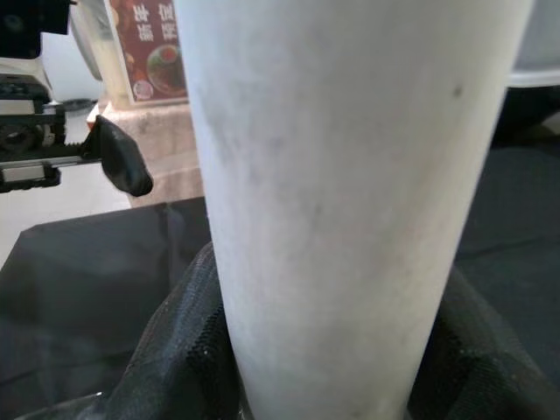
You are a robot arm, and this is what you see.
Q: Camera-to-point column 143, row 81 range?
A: Looks like 63.6 cm.
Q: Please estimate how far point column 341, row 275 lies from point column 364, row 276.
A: approx 0.3 cm
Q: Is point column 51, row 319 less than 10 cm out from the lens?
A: no
